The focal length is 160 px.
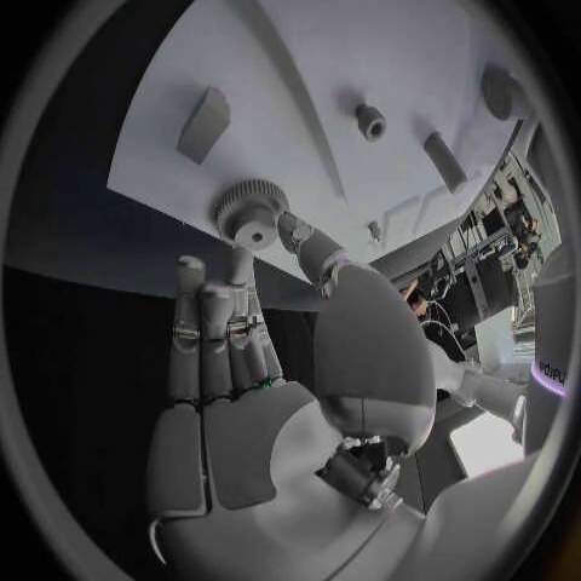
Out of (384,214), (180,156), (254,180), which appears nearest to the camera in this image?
(180,156)

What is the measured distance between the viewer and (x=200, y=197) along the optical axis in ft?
0.324

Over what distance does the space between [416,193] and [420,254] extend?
0.401 metres

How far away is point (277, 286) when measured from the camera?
31.2 cm

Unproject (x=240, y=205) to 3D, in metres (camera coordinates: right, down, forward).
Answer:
(-0.031, -0.046, 0.103)

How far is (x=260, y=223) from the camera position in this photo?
0.112 metres

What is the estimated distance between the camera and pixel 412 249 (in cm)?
35.2

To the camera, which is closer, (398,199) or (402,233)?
(398,199)

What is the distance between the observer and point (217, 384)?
0.075 meters

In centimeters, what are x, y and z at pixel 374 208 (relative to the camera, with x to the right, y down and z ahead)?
(10.1, -7.4, 16.2)

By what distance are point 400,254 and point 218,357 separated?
444 millimetres

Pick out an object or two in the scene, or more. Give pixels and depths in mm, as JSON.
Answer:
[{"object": "gear", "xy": [248, 214], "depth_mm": 107}]

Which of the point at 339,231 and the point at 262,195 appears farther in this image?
the point at 339,231

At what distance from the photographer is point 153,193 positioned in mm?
78

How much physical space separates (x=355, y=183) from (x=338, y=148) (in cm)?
3.9

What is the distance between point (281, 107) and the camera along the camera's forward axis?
0.212ft

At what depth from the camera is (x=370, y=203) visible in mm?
153

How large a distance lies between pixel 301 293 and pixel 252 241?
295 millimetres
